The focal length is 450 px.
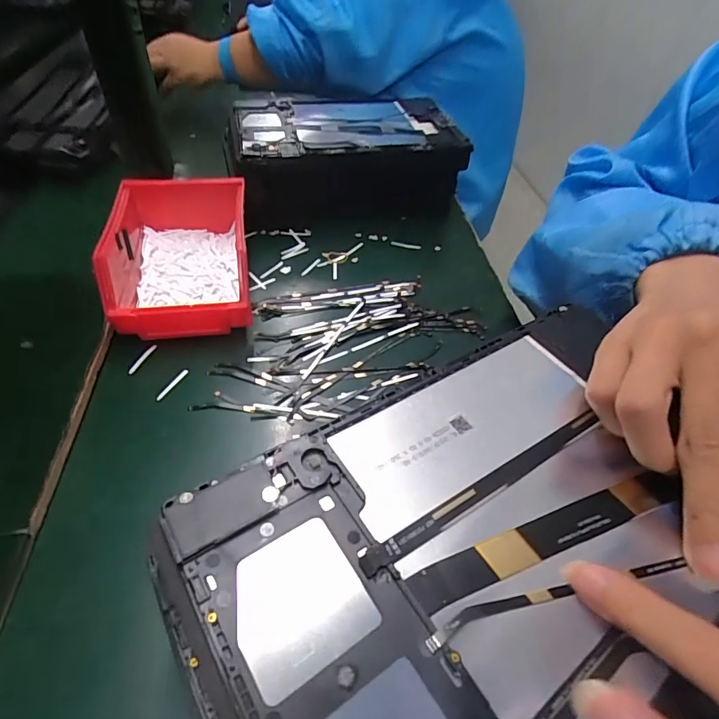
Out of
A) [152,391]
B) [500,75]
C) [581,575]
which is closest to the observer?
[581,575]

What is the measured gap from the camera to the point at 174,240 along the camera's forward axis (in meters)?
0.414

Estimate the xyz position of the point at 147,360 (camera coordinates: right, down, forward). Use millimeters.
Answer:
(-165, 1, 351)

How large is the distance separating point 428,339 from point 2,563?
318 millimetres

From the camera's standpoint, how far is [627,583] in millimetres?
150

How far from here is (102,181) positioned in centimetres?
49.5

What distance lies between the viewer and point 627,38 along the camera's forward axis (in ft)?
2.942

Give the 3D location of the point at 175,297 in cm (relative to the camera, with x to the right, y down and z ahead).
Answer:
(-15.2, -5.1, 37.4)

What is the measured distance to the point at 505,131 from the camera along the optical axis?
831 millimetres

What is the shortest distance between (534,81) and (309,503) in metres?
0.931

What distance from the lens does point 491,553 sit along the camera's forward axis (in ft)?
0.535

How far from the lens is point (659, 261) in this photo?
247 millimetres

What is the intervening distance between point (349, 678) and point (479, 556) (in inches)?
2.33

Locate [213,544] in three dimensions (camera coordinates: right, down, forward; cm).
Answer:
(-5.0, 6.3, 15.3)

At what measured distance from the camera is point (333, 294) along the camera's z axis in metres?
0.420

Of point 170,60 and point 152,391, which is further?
point 170,60

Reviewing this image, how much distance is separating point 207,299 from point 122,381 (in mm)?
93

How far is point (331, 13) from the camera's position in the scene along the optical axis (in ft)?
1.948

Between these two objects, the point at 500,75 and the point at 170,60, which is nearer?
the point at 170,60

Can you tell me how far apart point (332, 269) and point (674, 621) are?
1.240 feet

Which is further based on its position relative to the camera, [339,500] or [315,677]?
[339,500]

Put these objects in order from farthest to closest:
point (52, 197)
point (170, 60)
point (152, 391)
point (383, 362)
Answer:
point (170, 60), point (52, 197), point (383, 362), point (152, 391)

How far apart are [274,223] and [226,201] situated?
7.5 centimetres
